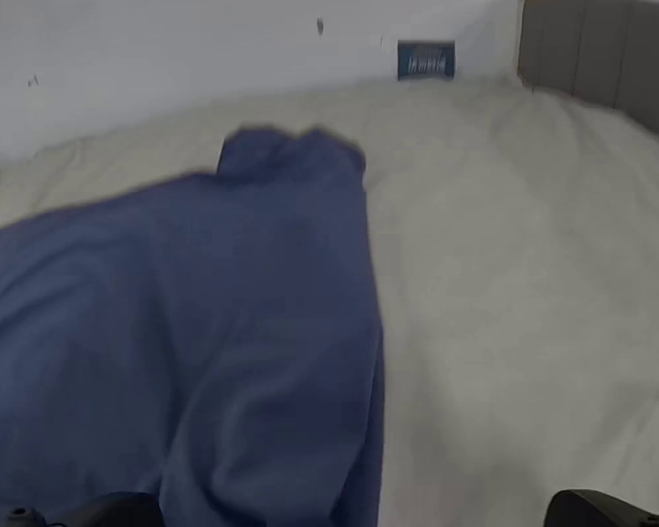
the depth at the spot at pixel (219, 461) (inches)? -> 7.1
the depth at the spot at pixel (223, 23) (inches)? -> 37.1
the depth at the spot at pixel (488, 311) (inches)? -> 9.9
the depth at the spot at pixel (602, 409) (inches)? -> 6.9
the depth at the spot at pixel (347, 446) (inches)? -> 7.2
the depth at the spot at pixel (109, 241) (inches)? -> 14.8
